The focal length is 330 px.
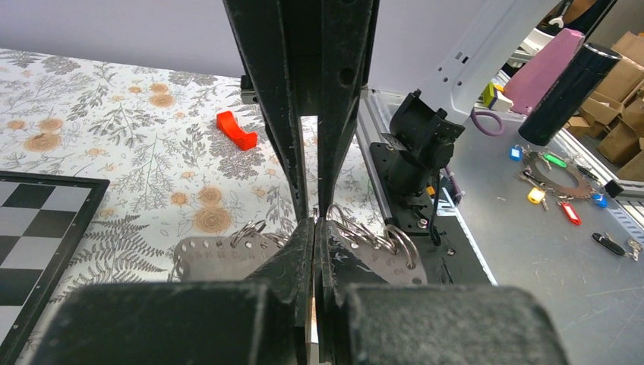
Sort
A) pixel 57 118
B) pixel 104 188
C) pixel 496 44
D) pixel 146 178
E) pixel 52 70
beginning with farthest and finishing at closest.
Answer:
pixel 52 70, pixel 57 118, pixel 146 178, pixel 104 188, pixel 496 44

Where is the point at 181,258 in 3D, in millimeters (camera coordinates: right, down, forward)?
(-156, 79, 357)

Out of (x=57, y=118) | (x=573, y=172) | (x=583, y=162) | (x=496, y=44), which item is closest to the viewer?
(x=496, y=44)

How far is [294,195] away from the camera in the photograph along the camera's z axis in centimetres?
16.7

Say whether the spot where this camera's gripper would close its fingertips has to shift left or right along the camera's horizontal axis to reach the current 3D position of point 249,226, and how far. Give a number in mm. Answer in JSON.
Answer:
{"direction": "left", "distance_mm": 89}

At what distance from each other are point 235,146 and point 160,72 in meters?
0.25

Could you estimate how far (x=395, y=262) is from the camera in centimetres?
41.6

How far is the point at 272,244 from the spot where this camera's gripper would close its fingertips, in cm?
25.6

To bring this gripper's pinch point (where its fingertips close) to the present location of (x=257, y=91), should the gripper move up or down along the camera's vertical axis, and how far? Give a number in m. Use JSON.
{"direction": "up", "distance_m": 0.062}

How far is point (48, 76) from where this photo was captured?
542mm

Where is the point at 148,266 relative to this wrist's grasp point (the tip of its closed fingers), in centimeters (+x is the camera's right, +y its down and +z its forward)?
(-18.7, 6.8, 20.1)

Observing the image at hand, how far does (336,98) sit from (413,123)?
30.4 cm

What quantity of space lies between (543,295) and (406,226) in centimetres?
20.2

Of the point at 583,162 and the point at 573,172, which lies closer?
the point at 573,172

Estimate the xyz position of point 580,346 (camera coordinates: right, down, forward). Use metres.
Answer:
(0.311, 0.194, 0.391)

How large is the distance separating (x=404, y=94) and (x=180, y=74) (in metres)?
0.49

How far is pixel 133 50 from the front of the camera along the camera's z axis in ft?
2.03

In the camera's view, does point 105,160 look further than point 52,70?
No

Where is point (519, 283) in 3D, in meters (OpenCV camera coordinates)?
(0.266, 0.132, 0.439)

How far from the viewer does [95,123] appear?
488 mm

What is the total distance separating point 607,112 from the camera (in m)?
2.82

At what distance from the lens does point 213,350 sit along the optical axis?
0.096ft

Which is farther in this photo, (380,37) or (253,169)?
(380,37)

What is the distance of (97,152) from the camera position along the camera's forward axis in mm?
448

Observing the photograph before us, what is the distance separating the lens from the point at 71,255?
32.2 centimetres

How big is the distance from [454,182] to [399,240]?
0.18 m

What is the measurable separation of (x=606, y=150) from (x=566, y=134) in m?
2.60
